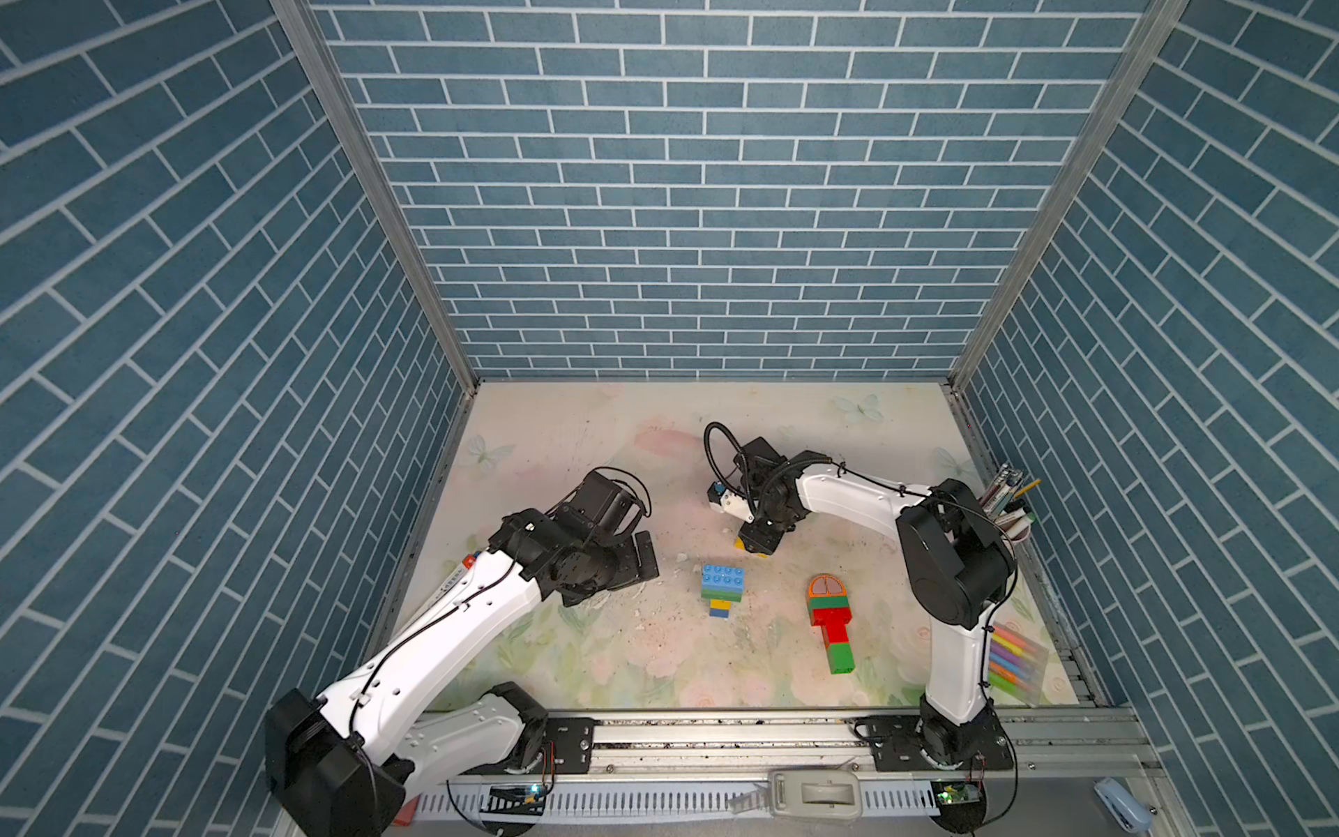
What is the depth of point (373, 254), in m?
0.911
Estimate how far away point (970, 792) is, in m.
0.733
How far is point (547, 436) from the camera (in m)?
1.149
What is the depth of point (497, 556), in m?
0.501
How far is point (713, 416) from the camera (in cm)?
118.1
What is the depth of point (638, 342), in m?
1.191
